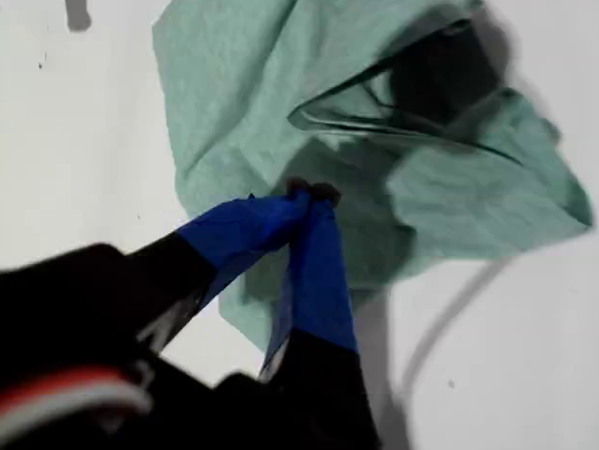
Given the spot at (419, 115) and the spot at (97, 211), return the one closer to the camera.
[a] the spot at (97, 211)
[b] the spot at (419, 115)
b
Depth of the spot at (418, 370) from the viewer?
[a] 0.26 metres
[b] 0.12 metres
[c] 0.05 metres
a
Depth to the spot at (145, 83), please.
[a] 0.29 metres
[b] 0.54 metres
a
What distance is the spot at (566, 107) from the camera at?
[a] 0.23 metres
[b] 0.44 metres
a
